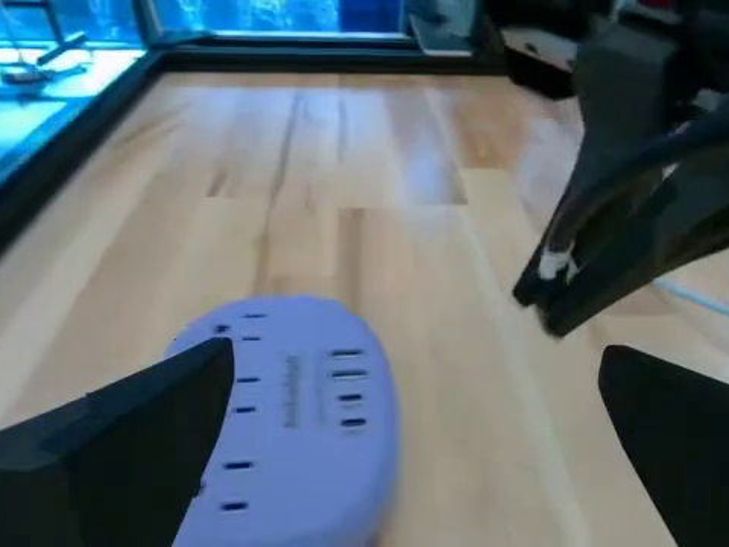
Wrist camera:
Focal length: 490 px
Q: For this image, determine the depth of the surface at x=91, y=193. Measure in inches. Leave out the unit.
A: 13.3
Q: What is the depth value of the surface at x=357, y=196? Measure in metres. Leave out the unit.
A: 0.343
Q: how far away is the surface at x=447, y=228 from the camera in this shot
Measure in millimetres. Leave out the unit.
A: 312
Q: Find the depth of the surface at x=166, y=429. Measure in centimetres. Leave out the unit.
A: 7.8
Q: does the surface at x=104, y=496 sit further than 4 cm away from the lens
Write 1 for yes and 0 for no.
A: 1
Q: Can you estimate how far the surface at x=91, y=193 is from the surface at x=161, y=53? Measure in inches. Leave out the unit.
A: 10.8
